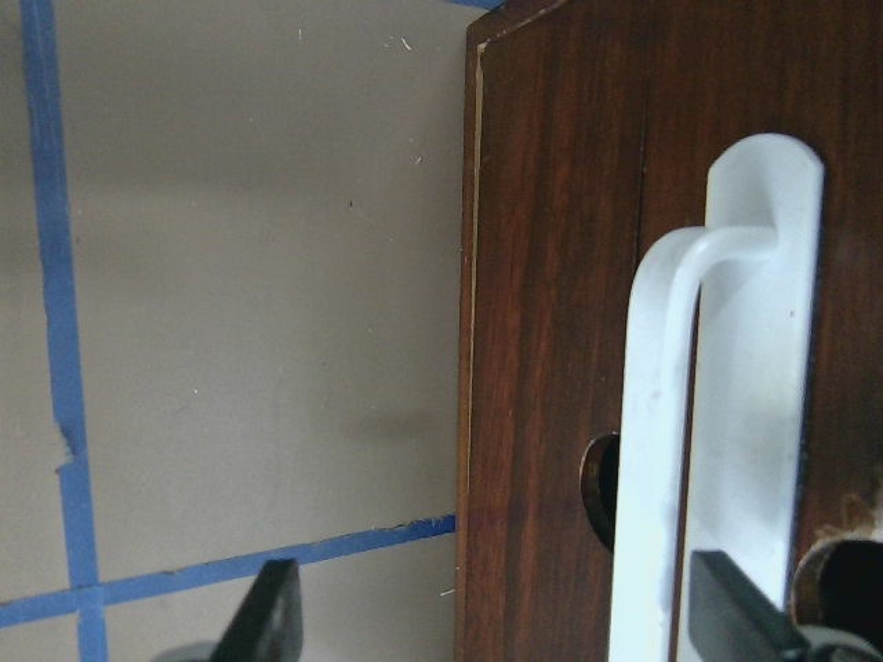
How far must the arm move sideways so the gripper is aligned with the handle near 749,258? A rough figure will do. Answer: Relative to the jaws, the side-to-side position of the handle near 749,258 is 58 mm to the right.
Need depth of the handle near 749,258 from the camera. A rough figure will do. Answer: The handle near 749,258 is at a depth of 146 mm.
